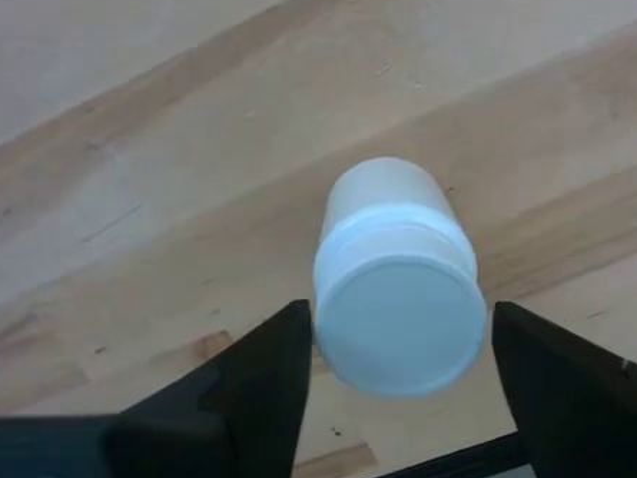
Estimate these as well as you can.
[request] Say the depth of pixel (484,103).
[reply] 15.4 centimetres
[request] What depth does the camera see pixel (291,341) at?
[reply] 8.5 centimetres
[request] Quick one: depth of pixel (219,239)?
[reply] 18.1 centimetres
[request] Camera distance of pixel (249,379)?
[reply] 6.9 centimetres
